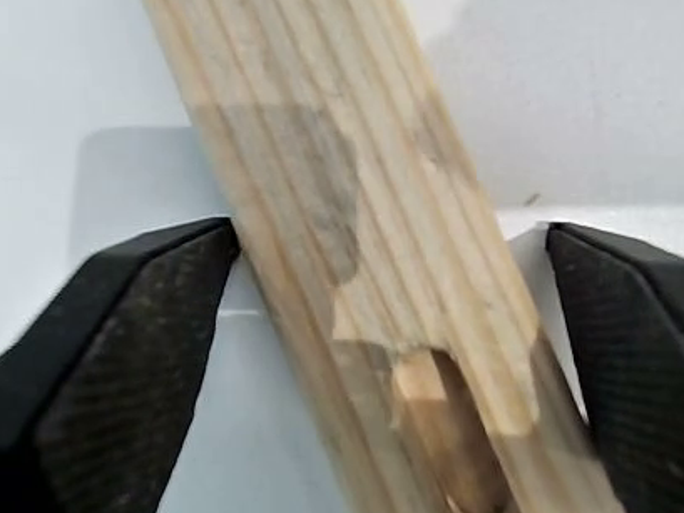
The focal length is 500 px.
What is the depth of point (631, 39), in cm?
10.7
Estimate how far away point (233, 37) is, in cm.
9.3
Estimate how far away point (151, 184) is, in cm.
10.6
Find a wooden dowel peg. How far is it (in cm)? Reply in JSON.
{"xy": [464, 482], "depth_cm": 7.9}
